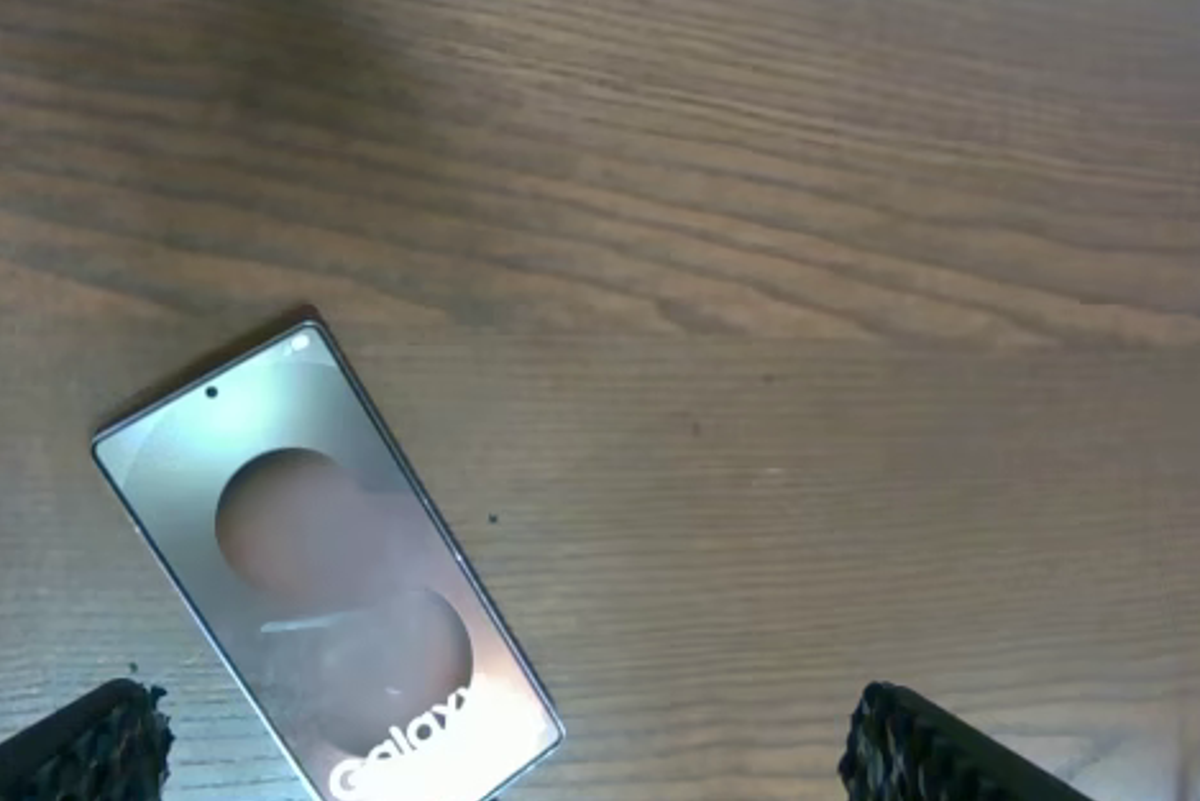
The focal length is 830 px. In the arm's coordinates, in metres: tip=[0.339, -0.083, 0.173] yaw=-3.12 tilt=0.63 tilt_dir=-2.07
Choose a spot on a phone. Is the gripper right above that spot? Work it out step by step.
Phone: at (259, 474)
Going straight down, the gripper lands at: (315, 588)
Offset right in the picture ≈ -0.018 m
Offset up in the picture ≈ 0.035 m
Picture right, in the arm's axes = (cos(yaw), sin(yaw)) = (cos(-3.12), sin(-3.12)) = (-1.000, -0.022)
Picture up, in the arm's axes = (-sin(yaw), cos(yaw)) = (0.022, -1.000)
Move = offset right × picture right + offset up × picture up = -0.018 × (-1.000, -0.022) + 0.035 × (0.022, -1.000) = (0.019, -0.035) m
New position = tip + move = (0.339, -0.083) + (0.019, -0.035) = (0.358, -0.118) m
Distance to move = √(0.019² + (-0.035)²) = 0.040 m
Lined up (within 0.02 m)? 0.040 ≥ 0.02, so no
